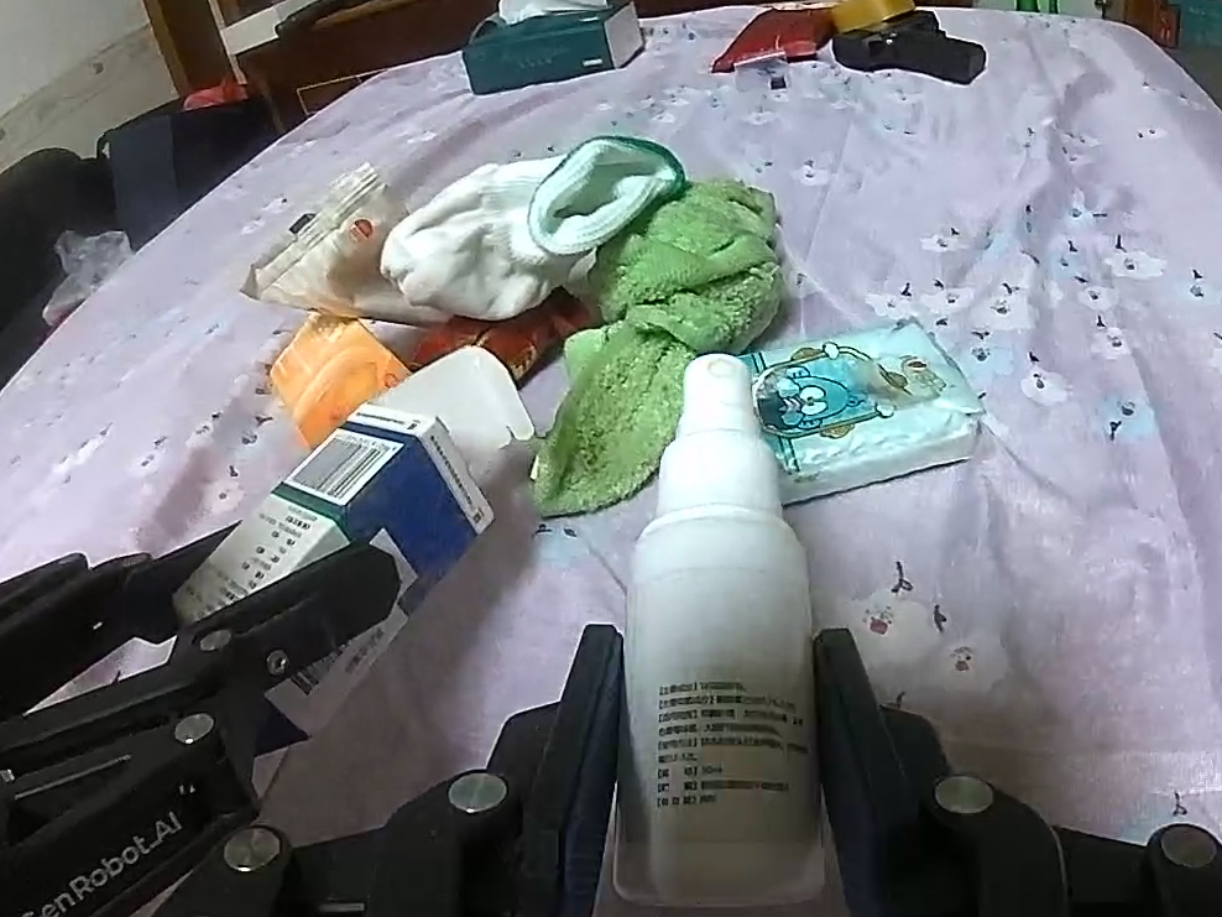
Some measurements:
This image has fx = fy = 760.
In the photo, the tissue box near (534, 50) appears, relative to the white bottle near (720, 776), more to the left.
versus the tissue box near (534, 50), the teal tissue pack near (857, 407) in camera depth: closer
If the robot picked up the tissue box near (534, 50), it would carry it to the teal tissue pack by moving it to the right in the frame.
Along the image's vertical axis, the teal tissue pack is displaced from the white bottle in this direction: up.
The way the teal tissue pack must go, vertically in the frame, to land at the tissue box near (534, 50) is up.
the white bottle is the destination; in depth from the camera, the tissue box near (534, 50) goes closer
